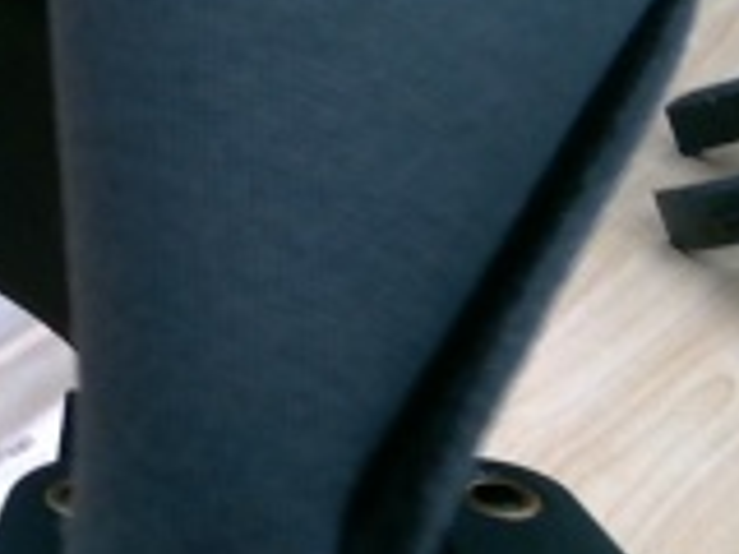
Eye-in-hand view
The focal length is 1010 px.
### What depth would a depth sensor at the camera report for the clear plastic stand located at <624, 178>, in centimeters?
clear plastic stand not found

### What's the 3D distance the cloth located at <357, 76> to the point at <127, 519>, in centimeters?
3.0

